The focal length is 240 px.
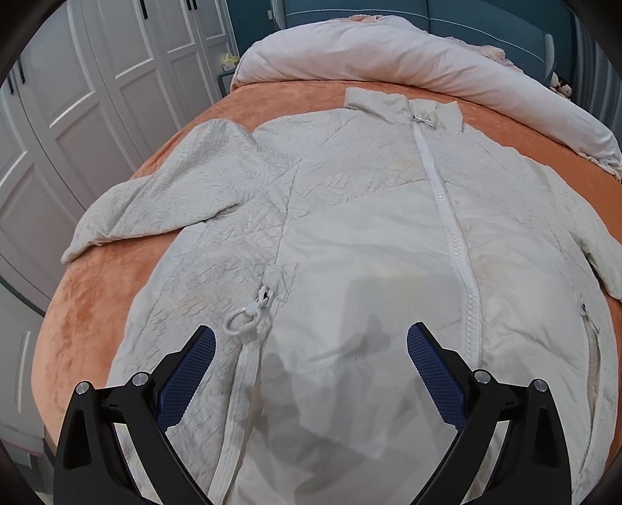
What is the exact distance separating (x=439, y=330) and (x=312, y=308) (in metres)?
0.088

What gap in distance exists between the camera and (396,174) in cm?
24.9

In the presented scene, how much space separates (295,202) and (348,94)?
298mm

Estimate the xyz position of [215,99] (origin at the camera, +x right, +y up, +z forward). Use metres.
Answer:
(-0.683, 1.153, 1.299)

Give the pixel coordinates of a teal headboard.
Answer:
(485, 23)

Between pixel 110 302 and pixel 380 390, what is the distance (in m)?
0.312

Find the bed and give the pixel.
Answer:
[97,303]

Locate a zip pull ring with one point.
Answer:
(243, 320)

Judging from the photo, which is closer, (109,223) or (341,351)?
(341,351)

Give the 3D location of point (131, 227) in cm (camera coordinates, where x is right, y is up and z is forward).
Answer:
(-25.1, 5.0, 26.2)

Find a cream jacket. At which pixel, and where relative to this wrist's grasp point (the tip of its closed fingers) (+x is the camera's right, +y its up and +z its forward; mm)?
[350, 217], offset (34, 77, 84)

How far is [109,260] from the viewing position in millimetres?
265

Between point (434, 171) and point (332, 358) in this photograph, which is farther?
point (434, 171)

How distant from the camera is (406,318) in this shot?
14.7 cm

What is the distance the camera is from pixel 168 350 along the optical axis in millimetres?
146

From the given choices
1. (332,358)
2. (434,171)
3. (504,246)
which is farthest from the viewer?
(434,171)

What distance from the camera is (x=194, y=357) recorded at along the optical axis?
0.086 meters

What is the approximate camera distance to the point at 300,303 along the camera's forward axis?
0.549ft

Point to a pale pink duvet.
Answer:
[408, 58]

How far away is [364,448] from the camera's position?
10.1cm

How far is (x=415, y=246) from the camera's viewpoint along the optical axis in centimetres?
18.4
